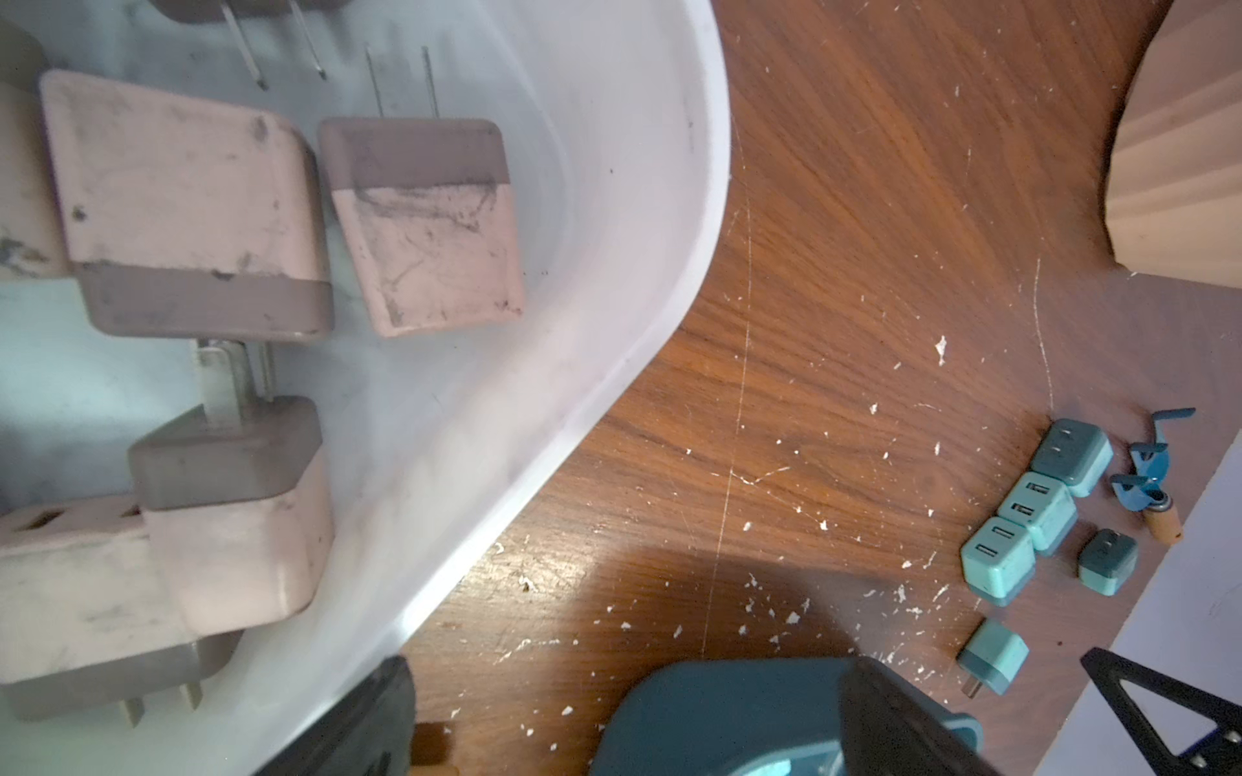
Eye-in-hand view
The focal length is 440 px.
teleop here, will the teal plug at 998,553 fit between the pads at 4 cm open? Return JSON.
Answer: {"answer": false}
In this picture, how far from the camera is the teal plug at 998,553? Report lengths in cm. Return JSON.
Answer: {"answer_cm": 30.0}
